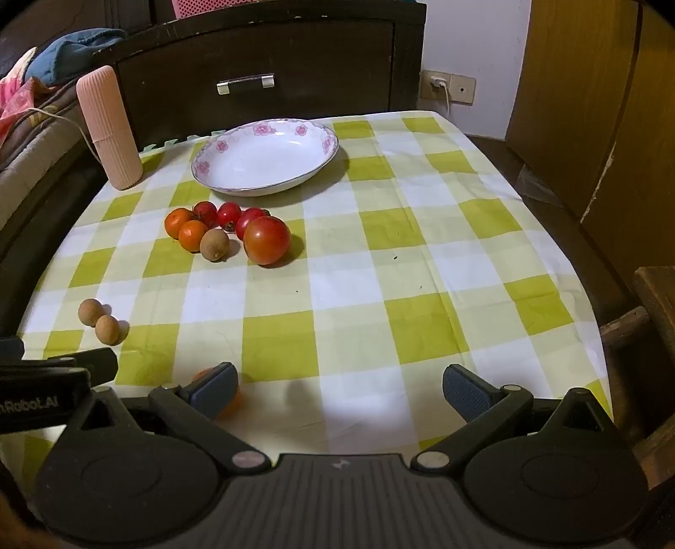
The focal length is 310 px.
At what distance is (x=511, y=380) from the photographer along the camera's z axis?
20.1 centimetres

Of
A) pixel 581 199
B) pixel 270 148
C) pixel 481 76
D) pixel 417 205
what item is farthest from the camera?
pixel 481 76

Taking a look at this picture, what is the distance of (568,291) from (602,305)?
0.38 metres

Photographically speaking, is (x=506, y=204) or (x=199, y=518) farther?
(x=506, y=204)

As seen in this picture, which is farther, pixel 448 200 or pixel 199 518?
pixel 448 200

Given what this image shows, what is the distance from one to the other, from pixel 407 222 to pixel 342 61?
29.8 cm

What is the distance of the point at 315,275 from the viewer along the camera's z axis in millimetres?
267

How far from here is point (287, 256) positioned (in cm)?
28.2

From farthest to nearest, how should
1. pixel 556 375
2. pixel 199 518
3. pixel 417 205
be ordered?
pixel 417 205 → pixel 556 375 → pixel 199 518

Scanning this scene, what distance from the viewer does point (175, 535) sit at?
0.03 m

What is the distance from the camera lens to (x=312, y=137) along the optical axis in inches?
15.12

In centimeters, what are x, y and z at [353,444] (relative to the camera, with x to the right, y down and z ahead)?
(0.9, 9.4, 18.2)

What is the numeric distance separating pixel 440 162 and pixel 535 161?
1.968ft

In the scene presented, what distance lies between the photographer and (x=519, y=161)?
80.8 centimetres

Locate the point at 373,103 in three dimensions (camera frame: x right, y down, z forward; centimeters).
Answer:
(5.6, -30.9, 44.3)

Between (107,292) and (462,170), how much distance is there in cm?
43.0

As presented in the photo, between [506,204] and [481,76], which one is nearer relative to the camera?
[506,204]

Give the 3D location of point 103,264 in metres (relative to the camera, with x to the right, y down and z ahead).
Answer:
(-0.260, -0.033, 0.277)

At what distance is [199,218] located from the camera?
289mm

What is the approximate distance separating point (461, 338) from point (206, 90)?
49.9cm

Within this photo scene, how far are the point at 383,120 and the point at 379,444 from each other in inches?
17.80

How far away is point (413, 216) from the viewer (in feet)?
1.02

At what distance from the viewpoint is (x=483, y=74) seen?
696 millimetres
